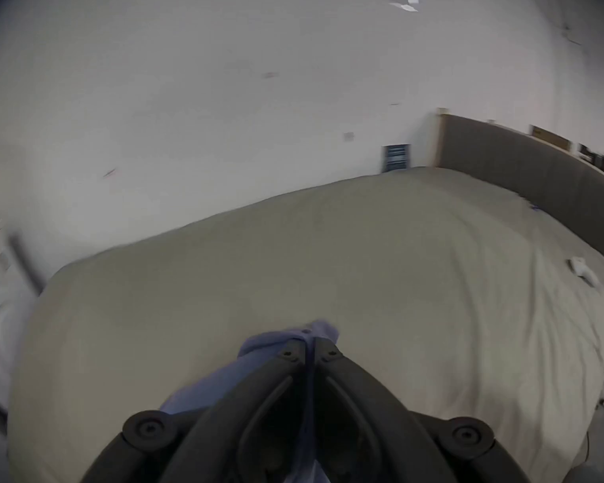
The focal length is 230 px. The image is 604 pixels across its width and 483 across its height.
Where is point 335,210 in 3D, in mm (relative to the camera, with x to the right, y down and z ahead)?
(105, -99, 702)

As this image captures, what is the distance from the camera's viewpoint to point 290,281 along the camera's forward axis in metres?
0.46

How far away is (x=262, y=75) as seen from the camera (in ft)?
2.11

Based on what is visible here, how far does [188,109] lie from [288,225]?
527 millimetres

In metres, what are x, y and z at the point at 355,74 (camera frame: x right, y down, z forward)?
(0.215, -0.703, 0.754)

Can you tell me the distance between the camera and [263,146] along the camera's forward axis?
0.79 meters

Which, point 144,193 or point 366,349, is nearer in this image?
point 366,349

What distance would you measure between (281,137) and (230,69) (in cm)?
32.1

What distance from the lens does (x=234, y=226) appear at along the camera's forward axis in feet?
2.23

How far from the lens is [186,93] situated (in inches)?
22.80

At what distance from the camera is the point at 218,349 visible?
1.106 ft

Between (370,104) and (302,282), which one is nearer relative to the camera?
(302,282)

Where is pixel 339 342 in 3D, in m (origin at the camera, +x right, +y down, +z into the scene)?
(0.059, 0.163, 0.334)

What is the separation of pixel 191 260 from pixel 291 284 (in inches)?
11.54

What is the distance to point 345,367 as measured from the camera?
0.08m

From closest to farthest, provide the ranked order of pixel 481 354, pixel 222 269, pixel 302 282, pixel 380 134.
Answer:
pixel 481 354
pixel 302 282
pixel 222 269
pixel 380 134

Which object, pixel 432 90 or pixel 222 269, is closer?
pixel 222 269

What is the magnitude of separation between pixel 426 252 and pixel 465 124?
2.809 ft

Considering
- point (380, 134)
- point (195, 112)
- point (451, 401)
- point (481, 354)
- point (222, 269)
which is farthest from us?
point (380, 134)

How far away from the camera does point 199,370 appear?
0.30m

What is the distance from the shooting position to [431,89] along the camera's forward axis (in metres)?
0.91

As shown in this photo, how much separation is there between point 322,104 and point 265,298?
2.503 feet

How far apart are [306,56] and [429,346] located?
95.5 cm
